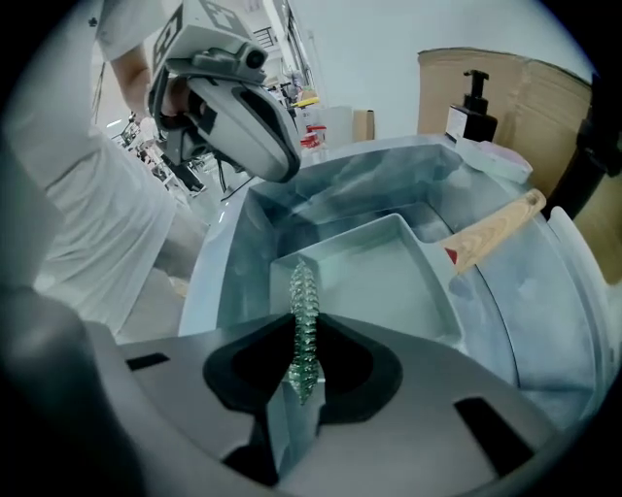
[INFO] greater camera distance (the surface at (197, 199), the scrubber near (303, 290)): surface at (197, 199)
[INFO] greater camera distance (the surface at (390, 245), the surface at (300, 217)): surface at (300, 217)
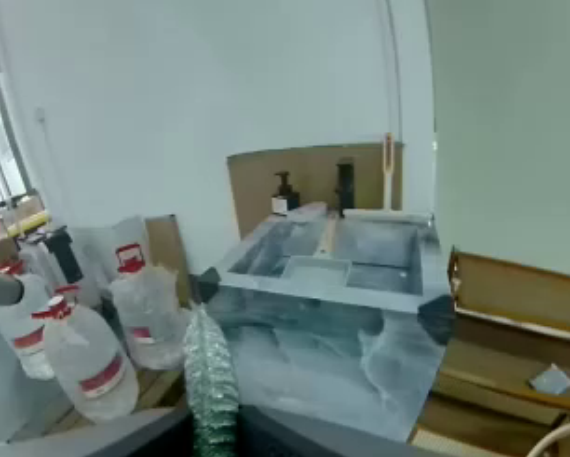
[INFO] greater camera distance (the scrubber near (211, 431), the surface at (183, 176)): surface at (183, 176)
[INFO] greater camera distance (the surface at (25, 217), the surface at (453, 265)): surface at (25, 217)
